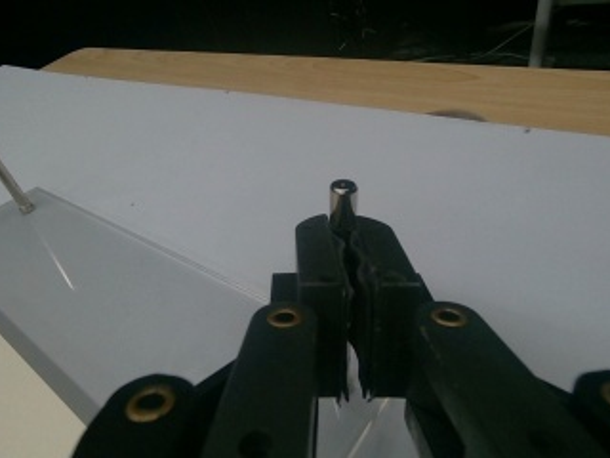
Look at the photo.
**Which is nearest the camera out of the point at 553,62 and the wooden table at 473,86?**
I'd say the wooden table at 473,86.

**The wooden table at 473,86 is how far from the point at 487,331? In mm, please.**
About 249 mm, straight-line.

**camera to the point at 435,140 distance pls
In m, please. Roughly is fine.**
Estimated at 0.21 m.

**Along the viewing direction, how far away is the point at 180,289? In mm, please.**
About 174 mm from the camera.

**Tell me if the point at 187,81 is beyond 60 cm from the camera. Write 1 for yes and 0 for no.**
0

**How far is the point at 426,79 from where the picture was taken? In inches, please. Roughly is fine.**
About 12 in from the camera.

